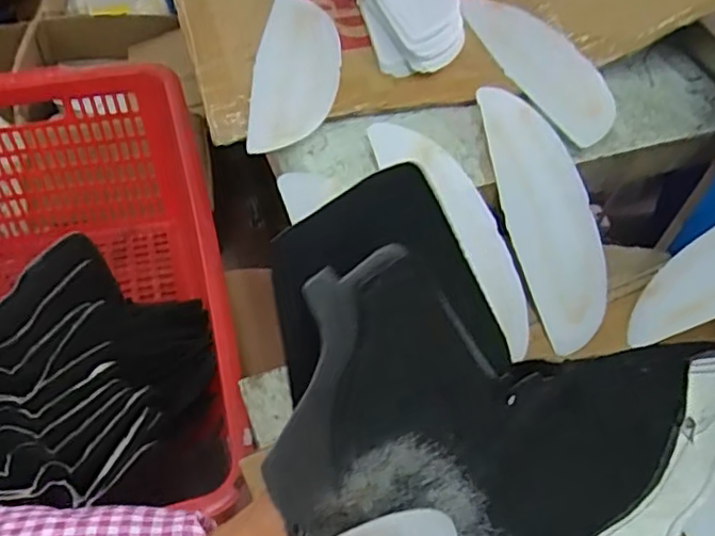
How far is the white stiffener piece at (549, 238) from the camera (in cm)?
53.3
